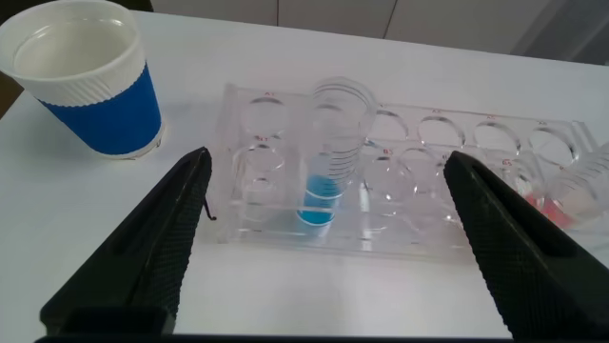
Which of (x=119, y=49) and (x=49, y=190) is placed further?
(x=49, y=190)

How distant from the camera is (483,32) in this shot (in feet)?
2.822

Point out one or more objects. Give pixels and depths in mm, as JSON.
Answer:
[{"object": "blue-and-white paper cup", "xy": [85, 76], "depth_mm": 168}]

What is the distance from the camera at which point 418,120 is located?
200 millimetres

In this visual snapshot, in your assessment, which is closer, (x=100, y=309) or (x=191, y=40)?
(x=100, y=309)

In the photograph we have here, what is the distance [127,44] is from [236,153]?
100 millimetres

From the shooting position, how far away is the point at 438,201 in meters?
0.186

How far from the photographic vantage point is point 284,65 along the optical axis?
31.1cm

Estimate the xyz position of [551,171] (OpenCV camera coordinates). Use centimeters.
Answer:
(15.7, 0.1, 18.9)

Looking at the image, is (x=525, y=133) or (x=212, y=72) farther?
(x=212, y=72)

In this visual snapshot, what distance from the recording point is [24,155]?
0.234 m

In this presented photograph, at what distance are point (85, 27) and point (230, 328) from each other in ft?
0.690

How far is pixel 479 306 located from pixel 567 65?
31.5 centimetres

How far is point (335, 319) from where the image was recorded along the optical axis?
193 millimetres

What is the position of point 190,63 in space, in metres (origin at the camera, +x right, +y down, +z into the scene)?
(-0.106, -0.105, 0.301)

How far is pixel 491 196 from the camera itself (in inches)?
3.59

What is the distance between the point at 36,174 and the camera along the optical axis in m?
0.227

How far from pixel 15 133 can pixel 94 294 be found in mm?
263
